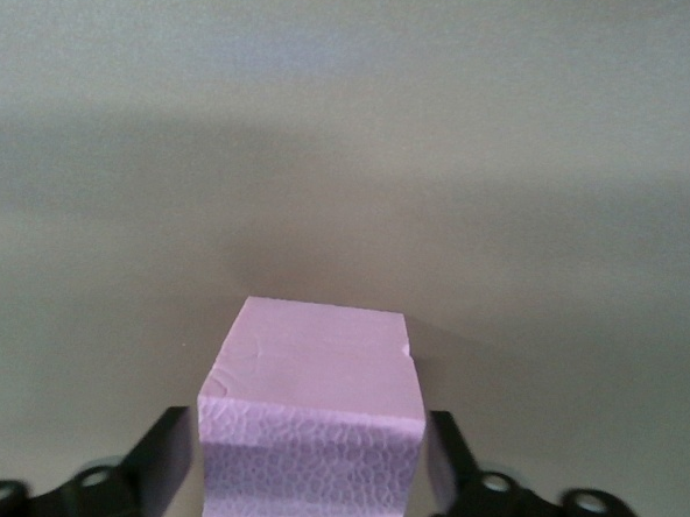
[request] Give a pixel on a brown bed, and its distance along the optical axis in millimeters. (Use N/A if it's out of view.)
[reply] N/A
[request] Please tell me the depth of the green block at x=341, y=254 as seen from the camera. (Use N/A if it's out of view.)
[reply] N/A
[request] Let me know the depth of pixel x=628, y=365.
[reply] Looks like 175 millimeters.
[request] So how far away from us is the pink block at x=312, y=384 in this picture? (Use N/A if it's out of view.)
[reply] 121 millimeters from the camera.
